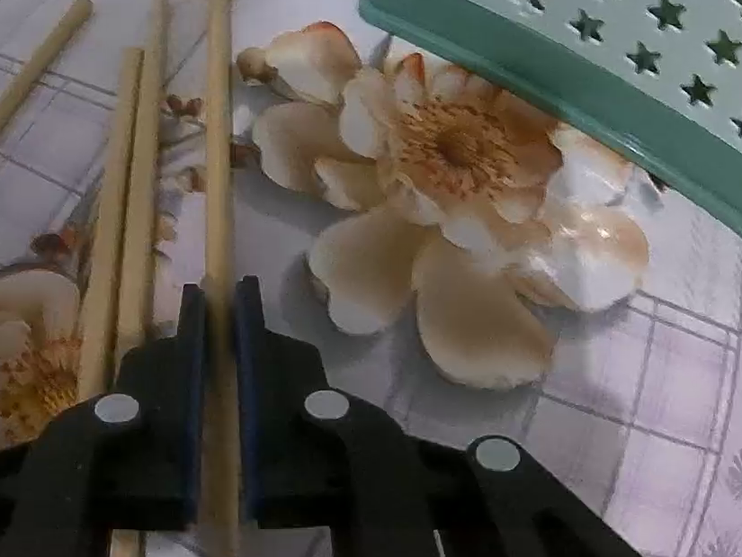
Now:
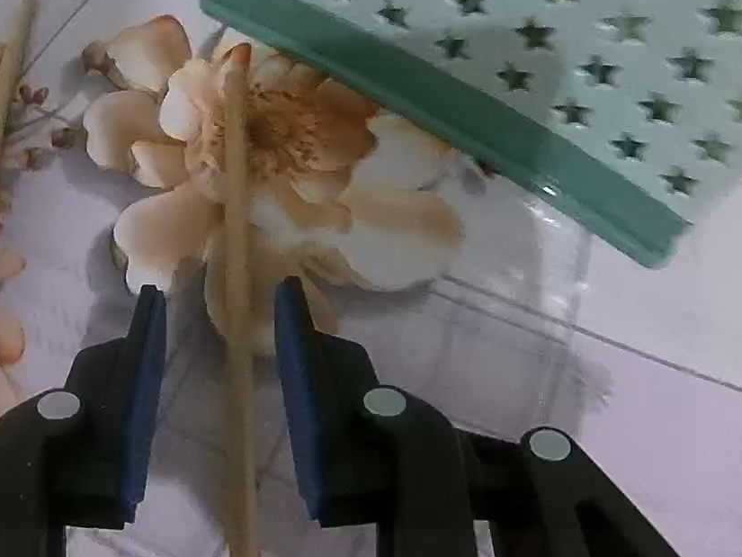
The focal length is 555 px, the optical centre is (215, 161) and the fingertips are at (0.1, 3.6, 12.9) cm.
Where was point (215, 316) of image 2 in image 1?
[433, 349]
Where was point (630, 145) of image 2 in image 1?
out of view
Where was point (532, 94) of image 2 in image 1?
[713, 108]
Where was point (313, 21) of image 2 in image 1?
[497, 30]
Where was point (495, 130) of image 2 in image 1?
[671, 143]
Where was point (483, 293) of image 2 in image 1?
[671, 307]
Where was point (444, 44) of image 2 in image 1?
[635, 57]
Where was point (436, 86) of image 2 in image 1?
[620, 99]
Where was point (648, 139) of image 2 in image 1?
out of view
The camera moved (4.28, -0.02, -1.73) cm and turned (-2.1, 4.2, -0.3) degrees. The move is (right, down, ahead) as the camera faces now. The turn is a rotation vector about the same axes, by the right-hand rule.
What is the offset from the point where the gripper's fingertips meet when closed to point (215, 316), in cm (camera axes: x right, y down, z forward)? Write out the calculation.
In image 1: (433, 349)
Lens distortion: too large to triangulate
Depth ≈ 14.2 cm
Right of the camera = (x − centre x) × depth ÷ focal length = (215 − 215) × 14.2 ÷ 555 = 0.0 cm
Down from the camera = (y − centre y) × depth ÷ focal length = (316 − 161) × 14.2 ÷ 555 = 4.0 cm
Offset = (right, down, depth) − fingertips = (0.0, 4.0, 14.2) − (0.1, 3.6, 12.9) = (-0.1, 0.4, 1.3) cm
Between the fingers? maybe
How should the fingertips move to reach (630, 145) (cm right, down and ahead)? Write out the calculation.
In image 1: out of view, so can't triangulate
Depth ≈ 11.5 cm
Right of the camera ≈ 10.8 cm
Down from the camera ≈ -0.4 cm
Offset = (right, down, depth) − fingertips = (10.8, -0.4, 11.5) − (0.1, 3.6, 12.9) = (10.7, -4.0, -1.4) cm
Between the fingers? no
